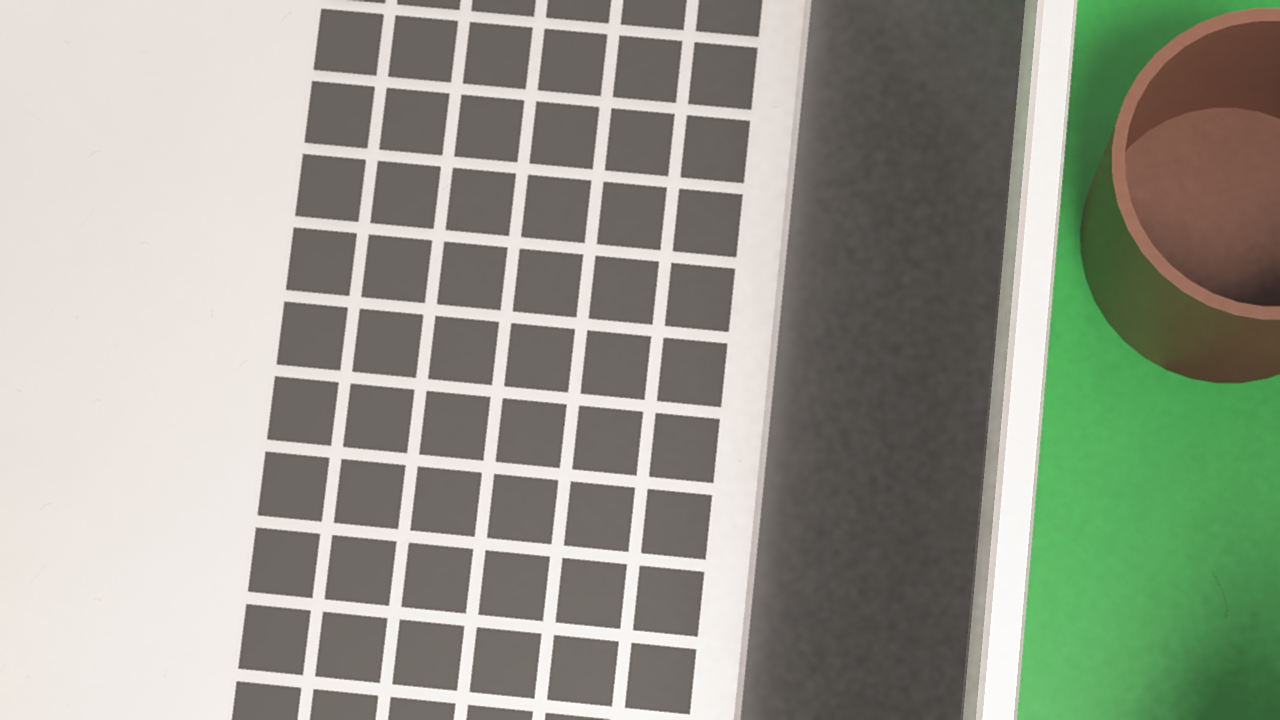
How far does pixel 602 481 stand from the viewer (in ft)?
2.707

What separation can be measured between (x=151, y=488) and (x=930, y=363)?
0.232m

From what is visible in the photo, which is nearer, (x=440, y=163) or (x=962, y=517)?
(x=962, y=517)

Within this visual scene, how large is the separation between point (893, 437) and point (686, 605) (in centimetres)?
12.6

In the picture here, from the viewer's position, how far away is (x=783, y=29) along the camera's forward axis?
844 mm

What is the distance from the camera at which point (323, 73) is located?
847 mm

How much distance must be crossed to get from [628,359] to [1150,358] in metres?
0.130

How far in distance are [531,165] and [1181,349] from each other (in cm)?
16.7

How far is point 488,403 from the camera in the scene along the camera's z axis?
2.719 ft

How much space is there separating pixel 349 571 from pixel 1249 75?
250 mm

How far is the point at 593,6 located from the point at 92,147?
0.431ft

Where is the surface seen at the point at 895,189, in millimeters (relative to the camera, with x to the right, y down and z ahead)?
(56, -37, 733)

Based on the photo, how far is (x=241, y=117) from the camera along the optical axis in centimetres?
84.6

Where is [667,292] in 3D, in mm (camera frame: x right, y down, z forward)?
(7, -17, 833)

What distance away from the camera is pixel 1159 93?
802mm

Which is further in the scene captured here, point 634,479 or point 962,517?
point 634,479

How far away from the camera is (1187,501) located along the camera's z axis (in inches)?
32.69

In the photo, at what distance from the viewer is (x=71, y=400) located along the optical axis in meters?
0.834

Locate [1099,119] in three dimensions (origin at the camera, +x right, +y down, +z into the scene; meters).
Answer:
(0.116, -0.061, 0.849)

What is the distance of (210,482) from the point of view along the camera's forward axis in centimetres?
82.9
